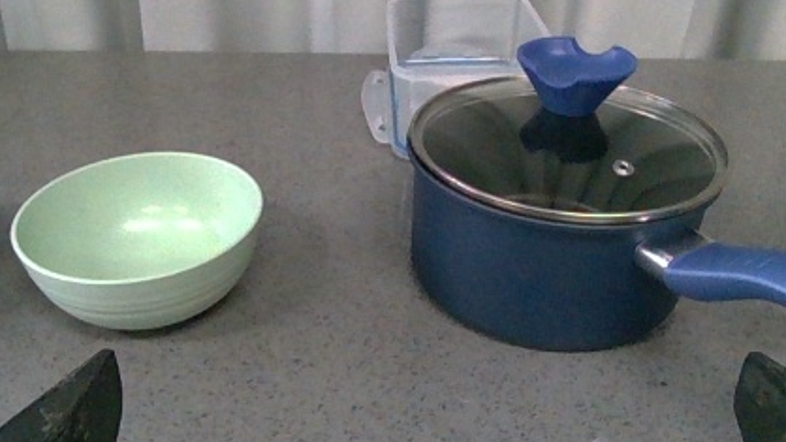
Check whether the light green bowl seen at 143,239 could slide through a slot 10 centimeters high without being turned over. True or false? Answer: True
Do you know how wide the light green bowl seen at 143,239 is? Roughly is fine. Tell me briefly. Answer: My estimate is 13 centimeters.
